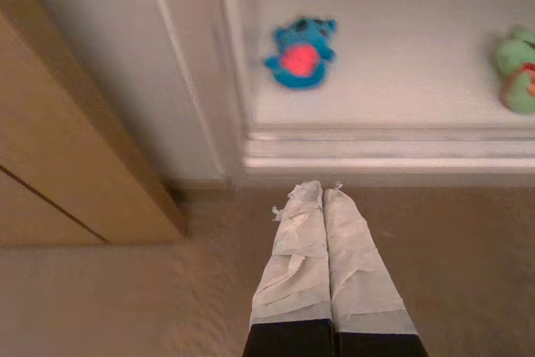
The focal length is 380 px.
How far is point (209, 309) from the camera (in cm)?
69.7
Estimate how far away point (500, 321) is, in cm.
68.1
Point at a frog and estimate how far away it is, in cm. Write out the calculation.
Location: (526, 52)
Edges: (524, 27), (532, 113)
Span in the image = √((532 − 524)² + (113 − 27)²) = 86 px
True span ≈ 17.6 cm
Depth = focal length × true span ÷ span in the image = 380 × 17.6 ÷ 86 = 77.8 cm
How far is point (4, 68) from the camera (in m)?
0.32
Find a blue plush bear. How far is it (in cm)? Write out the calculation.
Location: (297, 66)
Edges: (278, 51), (334, 55)
Span in the image = √((334 − 278)² + (55 − 51)²) = 56 px
True span ≈ 11.9 cm
Depth = focal length × true span ÷ span in the image = 380 × 11.9 ÷ 56 = 80.8 cm
